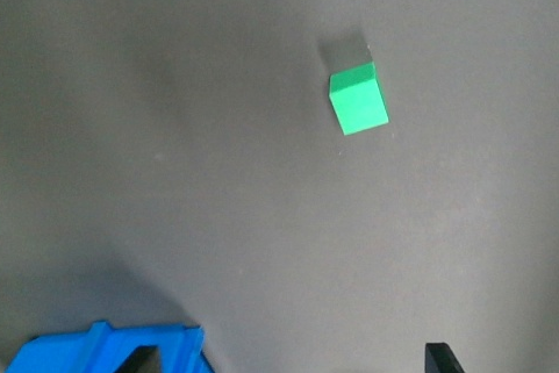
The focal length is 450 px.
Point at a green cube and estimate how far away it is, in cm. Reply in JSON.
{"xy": [357, 97], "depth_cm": 32.7}
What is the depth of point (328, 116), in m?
0.371
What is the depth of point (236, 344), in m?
0.576
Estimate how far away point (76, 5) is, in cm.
32.3
